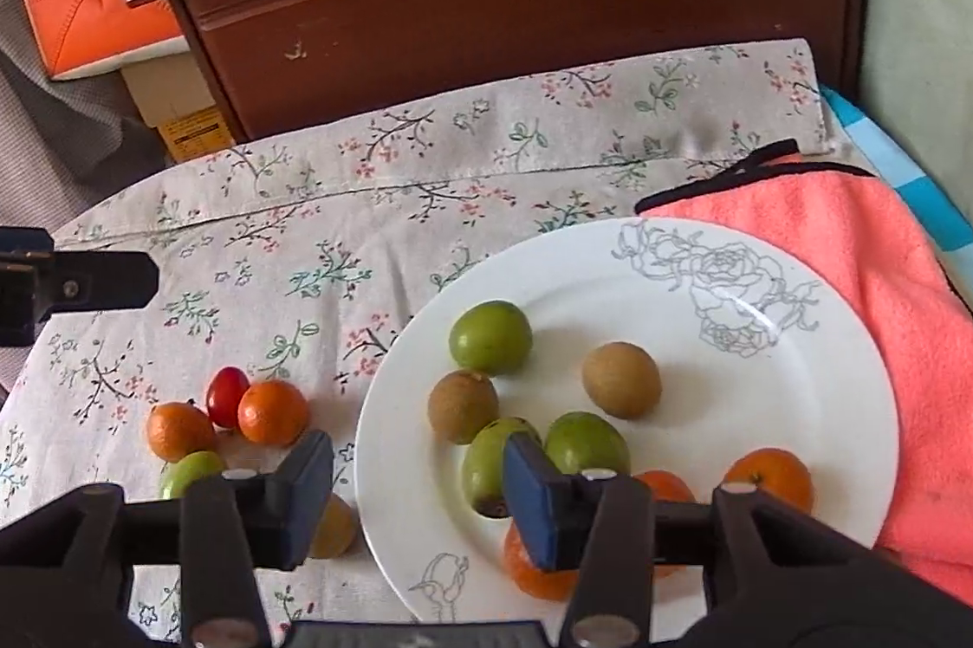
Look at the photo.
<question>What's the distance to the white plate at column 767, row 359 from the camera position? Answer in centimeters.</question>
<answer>It's 22.2 cm away.</answer>
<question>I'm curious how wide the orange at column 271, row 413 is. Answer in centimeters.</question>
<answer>I'd estimate 3.0 cm.</answer>
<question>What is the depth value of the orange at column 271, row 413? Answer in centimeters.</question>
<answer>About 25.8 cm.</answer>
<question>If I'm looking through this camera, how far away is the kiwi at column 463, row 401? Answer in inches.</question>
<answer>I'd estimate 9.0 in.</answer>
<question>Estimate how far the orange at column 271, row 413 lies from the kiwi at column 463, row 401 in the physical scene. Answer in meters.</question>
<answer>approx 0.083 m</answer>
